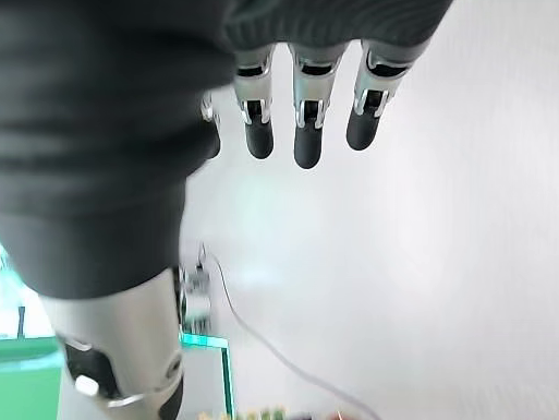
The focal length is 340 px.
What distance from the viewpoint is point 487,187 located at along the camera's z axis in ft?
2.570

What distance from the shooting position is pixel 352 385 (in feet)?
3.454

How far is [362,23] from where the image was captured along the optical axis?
0.247 feet

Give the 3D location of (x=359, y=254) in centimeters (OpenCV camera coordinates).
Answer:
(25.7, 14.6, 111.4)

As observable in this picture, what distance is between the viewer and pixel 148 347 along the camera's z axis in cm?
10.1

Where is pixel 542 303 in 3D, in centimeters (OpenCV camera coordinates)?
(49.1, 17.7, 65.0)

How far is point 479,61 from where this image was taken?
0.836 metres

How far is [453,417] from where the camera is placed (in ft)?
2.487

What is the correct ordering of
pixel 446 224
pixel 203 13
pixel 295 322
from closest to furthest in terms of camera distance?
pixel 203 13, pixel 446 224, pixel 295 322

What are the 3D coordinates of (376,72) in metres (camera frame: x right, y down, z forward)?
(0.035, -0.050, 0.134)

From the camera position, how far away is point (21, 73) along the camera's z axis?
52 mm

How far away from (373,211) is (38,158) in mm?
1077

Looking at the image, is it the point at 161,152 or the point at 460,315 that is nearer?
the point at 161,152

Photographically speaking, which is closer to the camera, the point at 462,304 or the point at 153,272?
the point at 153,272

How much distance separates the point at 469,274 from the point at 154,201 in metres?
0.859

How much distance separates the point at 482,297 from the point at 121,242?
847 millimetres

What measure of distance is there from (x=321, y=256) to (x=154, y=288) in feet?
3.998

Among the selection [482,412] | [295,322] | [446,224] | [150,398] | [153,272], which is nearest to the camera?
[153,272]

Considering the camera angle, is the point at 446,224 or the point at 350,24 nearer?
the point at 350,24

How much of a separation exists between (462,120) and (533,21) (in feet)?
0.705

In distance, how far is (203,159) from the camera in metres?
0.077

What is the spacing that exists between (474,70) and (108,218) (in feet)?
3.166

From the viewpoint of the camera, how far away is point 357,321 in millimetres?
1069
